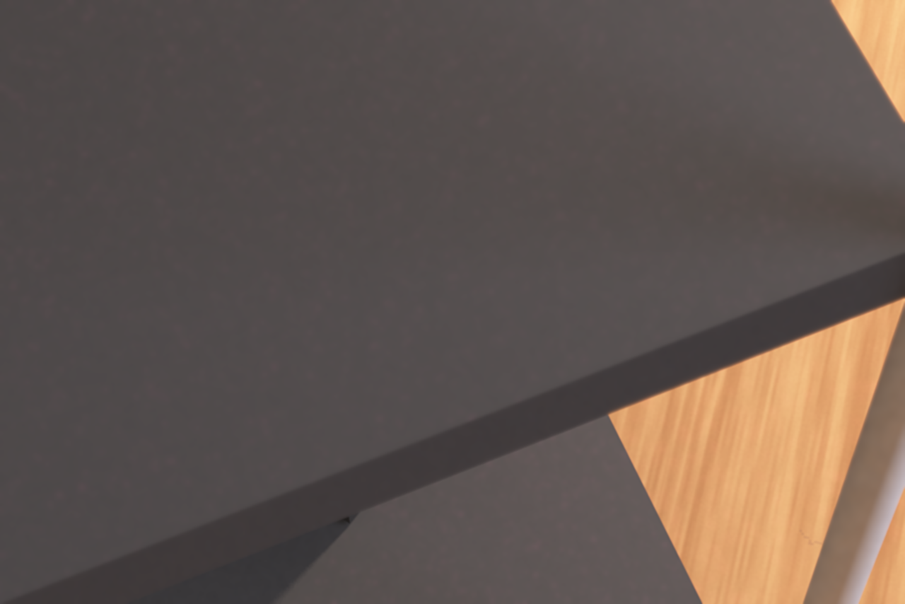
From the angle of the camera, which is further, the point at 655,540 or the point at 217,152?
the point at 655,540

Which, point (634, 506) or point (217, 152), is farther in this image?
point (634, 506)

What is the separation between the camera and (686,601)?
550 millimetres

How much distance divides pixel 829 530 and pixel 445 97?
12.7cm

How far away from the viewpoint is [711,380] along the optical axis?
59.3cm

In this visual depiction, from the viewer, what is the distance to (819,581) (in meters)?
0.436

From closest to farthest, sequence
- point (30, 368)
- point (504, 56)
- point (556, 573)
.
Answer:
point (30, 368) → point (504, 56) → point (556, 573)

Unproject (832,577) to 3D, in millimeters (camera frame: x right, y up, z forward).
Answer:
(68, -49, 430)

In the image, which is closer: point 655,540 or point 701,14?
point 701,14

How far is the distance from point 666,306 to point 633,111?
0.031 m

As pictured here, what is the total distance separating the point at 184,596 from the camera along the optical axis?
0.552 m

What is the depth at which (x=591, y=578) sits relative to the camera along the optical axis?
553 millimetres

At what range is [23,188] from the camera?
13.00 inches

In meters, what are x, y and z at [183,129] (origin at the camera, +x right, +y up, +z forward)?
(-0.037, 0.024, 0.334)

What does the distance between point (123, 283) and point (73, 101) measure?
0.099 feet

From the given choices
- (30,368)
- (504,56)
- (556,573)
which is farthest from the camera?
(556,573)

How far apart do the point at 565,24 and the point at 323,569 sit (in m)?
0.240

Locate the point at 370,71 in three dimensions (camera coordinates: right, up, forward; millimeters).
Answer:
(-12, 32, 338)

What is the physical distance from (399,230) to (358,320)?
15 millimetres

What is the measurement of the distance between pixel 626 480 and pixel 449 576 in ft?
0.157

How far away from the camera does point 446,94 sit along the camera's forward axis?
1.104ft

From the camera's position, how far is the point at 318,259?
32.5 cm

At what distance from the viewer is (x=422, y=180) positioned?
0.330 meters
